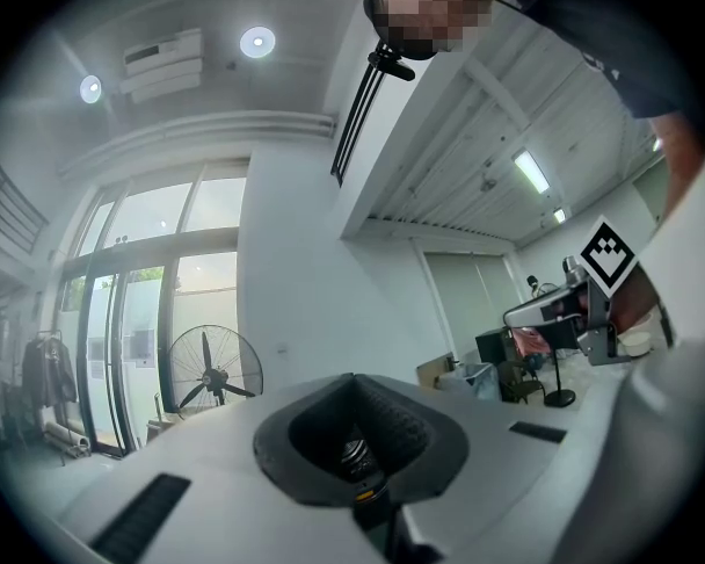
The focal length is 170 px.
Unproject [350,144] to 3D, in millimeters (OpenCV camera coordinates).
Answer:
(-14, -1802, 1960)

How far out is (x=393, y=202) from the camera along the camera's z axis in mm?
2118

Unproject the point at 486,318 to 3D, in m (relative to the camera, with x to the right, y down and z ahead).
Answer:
(2.546, 0.683, 2.838)

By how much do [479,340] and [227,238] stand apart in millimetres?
3771

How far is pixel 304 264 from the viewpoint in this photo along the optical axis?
1.870 metres

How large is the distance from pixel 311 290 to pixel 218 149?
3277 mm

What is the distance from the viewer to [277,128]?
8.103 feet

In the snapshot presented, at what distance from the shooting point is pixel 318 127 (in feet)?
8.796

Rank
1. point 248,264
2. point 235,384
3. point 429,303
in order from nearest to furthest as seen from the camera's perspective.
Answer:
point 235,384
point 248,264
point 429,303

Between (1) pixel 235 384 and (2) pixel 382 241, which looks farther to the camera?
(2) pixel 382 241

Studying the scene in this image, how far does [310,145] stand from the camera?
2821 mm

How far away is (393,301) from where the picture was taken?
207.8 centimetres

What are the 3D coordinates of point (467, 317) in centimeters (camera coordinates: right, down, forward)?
(196.4, 59.4, 265.1)

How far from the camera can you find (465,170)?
169.1 cm

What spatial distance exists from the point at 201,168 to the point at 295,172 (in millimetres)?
1890

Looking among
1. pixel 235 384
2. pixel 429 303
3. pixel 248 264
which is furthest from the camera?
pixel 429 303

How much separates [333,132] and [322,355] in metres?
3.873

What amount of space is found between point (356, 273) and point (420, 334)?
1.084 m

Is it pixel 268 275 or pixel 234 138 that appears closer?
pixel 268 275

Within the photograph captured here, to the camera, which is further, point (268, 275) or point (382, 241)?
point (382, 241)

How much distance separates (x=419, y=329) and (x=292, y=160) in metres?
3.201

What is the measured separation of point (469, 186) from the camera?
1963mm

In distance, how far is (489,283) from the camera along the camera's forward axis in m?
3.309
